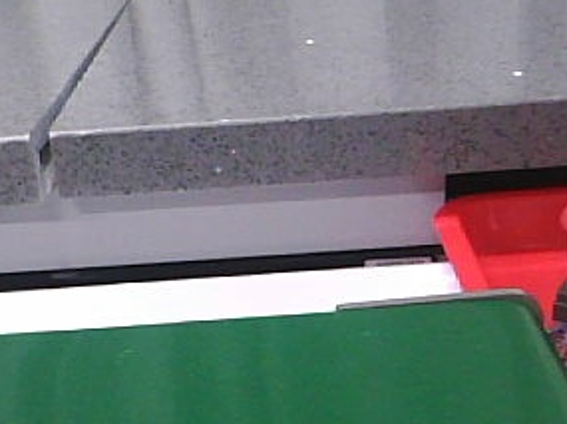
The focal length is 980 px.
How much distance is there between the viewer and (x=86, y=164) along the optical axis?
530mm

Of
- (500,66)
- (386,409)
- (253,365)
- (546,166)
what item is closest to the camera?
(386,409)

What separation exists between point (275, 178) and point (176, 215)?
64 millimetres

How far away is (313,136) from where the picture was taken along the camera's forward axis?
1.734 ft

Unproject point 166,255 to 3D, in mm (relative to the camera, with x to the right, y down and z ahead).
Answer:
(-69, 26, 572)

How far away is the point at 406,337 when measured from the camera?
362 millimetres

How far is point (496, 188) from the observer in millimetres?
558

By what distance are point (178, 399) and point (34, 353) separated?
2.68 inches

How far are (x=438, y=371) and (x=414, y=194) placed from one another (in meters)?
0.226

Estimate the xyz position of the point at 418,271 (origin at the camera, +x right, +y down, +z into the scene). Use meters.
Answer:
(0.077, 0.034, 0.560)

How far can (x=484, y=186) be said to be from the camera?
1.826 ft

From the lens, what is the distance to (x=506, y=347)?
1.156 ft

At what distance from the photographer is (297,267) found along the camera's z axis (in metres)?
0.577

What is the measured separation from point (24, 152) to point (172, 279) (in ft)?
0.377

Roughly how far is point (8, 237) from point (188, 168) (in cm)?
11.7

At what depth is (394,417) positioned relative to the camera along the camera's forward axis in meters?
0.319

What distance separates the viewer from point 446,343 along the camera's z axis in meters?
0.357

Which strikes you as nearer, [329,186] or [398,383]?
[398,383]

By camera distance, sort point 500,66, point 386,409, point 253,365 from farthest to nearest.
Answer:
point 500,66 > point 253,365 > point 386,409

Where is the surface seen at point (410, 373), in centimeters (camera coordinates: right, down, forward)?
(4.4, 5.6, 34.1)

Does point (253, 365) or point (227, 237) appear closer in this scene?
point (253, 365)

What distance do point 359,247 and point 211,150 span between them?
0.109m

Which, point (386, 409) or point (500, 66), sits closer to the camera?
point (386, 409)
